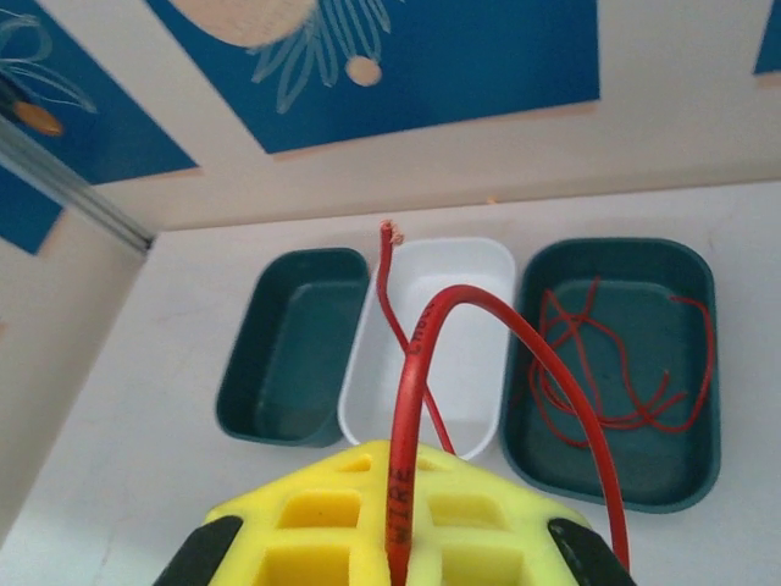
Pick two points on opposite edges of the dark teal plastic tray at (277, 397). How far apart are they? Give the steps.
Real size ~ 24.5 cm
Edge pixels: (274, 443), (308, 251)
Size in the image = sqrt((308 - 274)**2 + (443 - 251)**2) = 195 px
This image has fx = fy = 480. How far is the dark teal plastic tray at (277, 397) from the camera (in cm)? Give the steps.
Distance = focal length * real size / size in the image = 480 * 24.5 / 195 = 60.3 cm
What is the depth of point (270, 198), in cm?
73.8
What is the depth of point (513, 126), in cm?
52.5
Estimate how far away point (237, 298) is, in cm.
72.0
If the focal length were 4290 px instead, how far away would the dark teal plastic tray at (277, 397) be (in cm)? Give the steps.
Distance = focal length * real size / size in the image = 4290 * 24.5 / 195 = 539.0 cm
